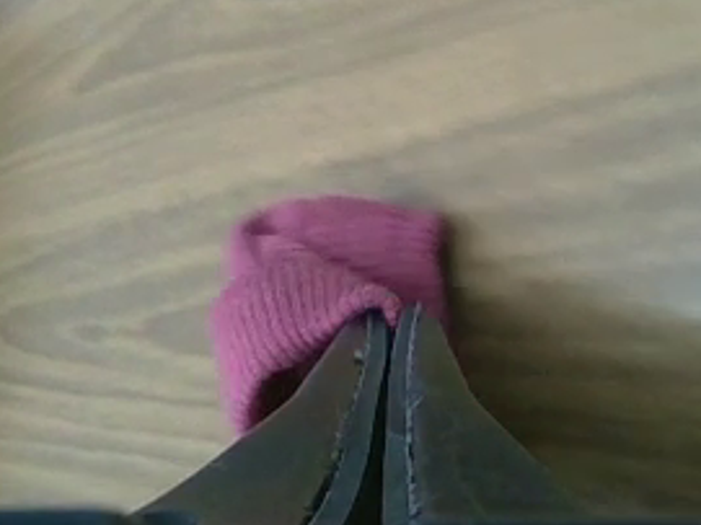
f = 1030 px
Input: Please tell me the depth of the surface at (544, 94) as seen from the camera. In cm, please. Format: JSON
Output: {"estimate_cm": 15}
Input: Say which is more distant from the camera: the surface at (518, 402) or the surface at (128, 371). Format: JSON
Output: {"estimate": "surface at (128, 371)"}
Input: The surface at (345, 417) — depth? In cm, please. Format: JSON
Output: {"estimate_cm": 10}
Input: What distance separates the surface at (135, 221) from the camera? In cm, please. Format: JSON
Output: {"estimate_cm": 27}
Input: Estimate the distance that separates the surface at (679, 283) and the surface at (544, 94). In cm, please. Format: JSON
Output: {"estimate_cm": 4}
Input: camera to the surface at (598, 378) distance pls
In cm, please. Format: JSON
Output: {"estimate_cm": 14}
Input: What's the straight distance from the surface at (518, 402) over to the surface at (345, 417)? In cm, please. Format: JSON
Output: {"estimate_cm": 6}
